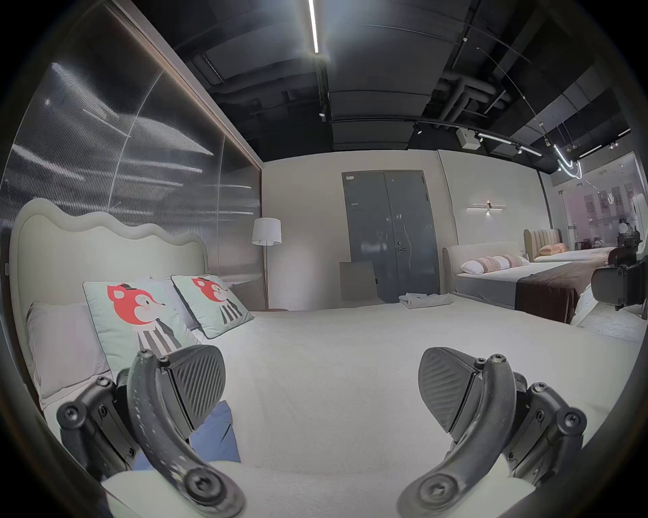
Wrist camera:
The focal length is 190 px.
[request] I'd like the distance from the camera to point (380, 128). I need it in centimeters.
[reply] Approximately 240.7 cm
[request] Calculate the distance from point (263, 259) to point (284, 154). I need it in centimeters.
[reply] Approximately 191.0 cm
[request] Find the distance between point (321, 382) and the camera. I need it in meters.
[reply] Approximately 0.431 m
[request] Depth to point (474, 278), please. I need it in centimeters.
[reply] Approximately 201.2 cm
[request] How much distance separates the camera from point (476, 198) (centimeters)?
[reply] Approximately 275.8 cm
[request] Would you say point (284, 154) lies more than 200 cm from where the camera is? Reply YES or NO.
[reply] YES
